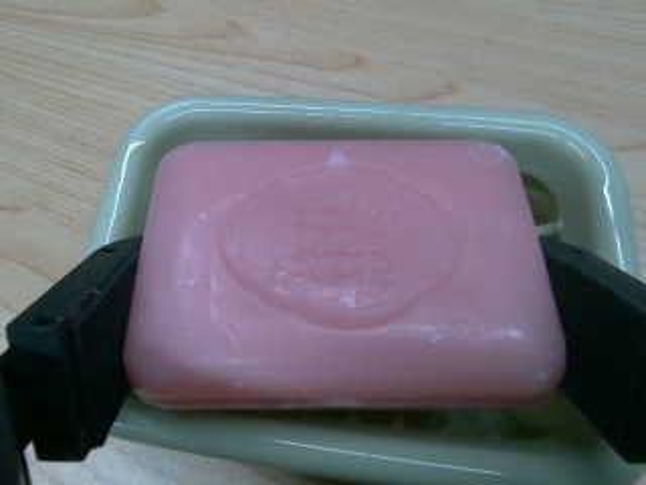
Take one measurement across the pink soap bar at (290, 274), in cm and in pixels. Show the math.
Actual size ≈ 6.9 cm
Edges: (138, 274), (546, 274)
Size in the image = 546 - 138 = 408 px
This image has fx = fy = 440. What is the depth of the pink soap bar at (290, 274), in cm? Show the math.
Depth = focal length * actual size / size in the image = 440 * 6.9 / 408 = 7.4 cm
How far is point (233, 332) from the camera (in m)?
0.081
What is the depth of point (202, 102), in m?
0.115
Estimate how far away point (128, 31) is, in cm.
17.0
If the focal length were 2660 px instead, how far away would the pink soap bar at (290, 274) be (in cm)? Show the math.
Depth = focal length * actual size / size in the image = 2660 * 6.9 / 408 = 45.0 cm
